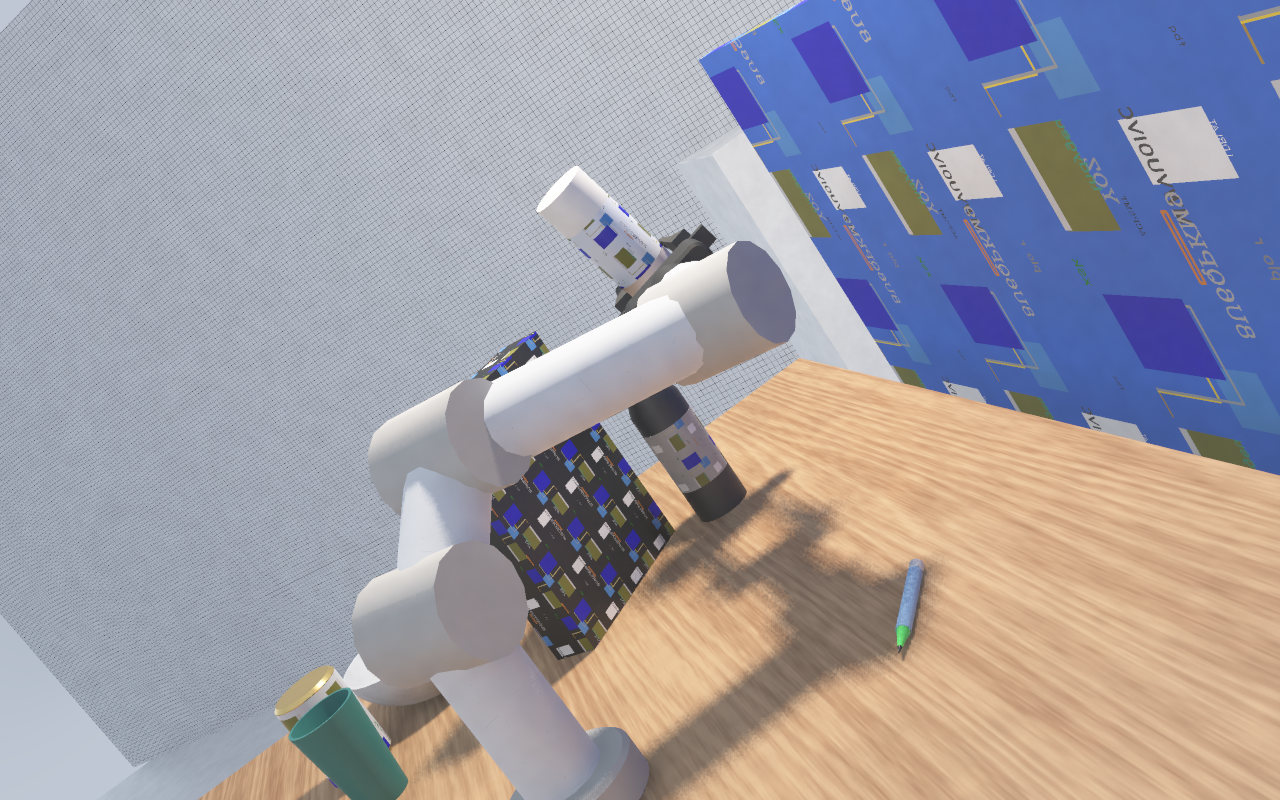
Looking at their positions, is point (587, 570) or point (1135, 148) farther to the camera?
point (587, 570)

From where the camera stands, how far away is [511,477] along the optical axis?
0.966 m

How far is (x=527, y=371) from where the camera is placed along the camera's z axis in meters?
0.984

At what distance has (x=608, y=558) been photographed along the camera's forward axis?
4.271 ft

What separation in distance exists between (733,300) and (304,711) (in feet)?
2.153

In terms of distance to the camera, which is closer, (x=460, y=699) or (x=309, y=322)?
(x=460, y=699)

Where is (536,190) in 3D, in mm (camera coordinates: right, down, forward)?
(-301, -608, 3668)

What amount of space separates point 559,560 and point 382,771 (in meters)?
0.261

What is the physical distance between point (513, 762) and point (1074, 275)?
2.093ft

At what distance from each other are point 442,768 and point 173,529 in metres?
3.968

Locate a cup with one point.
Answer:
(349, 748)

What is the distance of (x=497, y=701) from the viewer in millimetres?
912

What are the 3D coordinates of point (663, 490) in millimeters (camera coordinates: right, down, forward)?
(29, 111, 1548)

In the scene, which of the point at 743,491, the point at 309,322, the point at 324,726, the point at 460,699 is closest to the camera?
the point at 460,699

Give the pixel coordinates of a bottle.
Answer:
(602, 230)

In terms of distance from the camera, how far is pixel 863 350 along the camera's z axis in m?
3.289

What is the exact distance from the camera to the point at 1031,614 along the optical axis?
2.780 ft

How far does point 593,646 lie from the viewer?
124.2 cm

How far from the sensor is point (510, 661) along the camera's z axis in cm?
92.1
